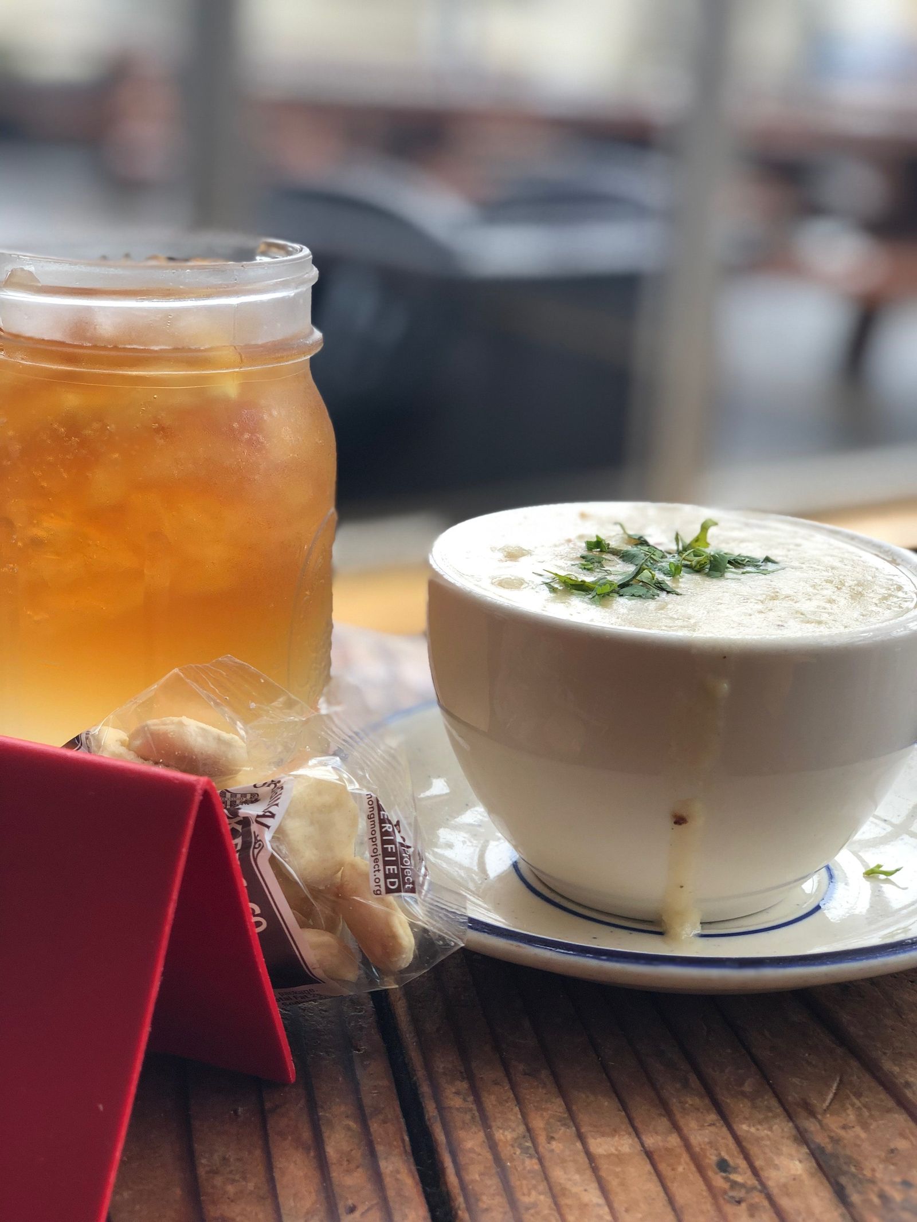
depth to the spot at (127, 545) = 43.3 cm
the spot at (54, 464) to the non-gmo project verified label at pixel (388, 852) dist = 11.3 cm
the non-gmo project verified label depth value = 39.0 cm
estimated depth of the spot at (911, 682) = 40.4 cm
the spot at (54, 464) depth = 43.3 cm
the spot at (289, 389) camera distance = 45.9 cm
